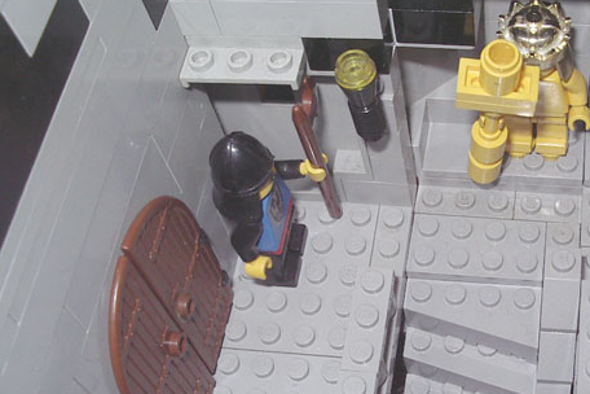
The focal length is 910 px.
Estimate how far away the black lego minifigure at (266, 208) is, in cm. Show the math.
Opposite edges: (256, 138), (256, 281)
Physical size ≈ 3.1 cm
Apparent size = 281 − 138 = 143 px
Depth = focal length × physical size / apparent size = 910 × 3.1 / 143 = 19.7 cm
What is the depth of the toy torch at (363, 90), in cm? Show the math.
Opposite edges: (348, 50), (378, 141)
Physical size ≈ 1.9 cm
Apparent size = √((378 − 348)² + (141 − 50)²) = 96 px
Depth = focal length × physical size / apparent size = 910 × 1.9 / 96 = 18.0 cm
